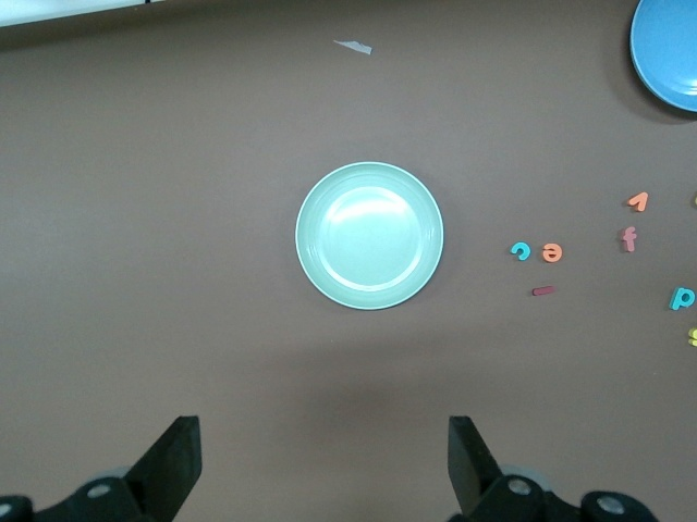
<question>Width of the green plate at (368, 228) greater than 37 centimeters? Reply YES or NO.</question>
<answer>NO</answer>
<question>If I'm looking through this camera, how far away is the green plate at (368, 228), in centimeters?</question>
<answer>58.0 centimeters</answer>
